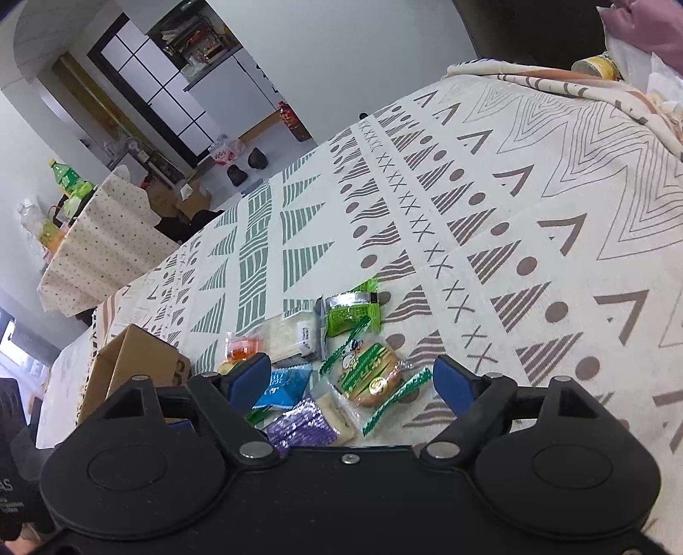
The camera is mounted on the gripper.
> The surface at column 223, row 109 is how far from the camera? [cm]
225 centimeters
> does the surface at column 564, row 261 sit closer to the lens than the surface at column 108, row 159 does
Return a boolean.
True
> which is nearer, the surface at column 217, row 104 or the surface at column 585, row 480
The surface at column 585, row 480
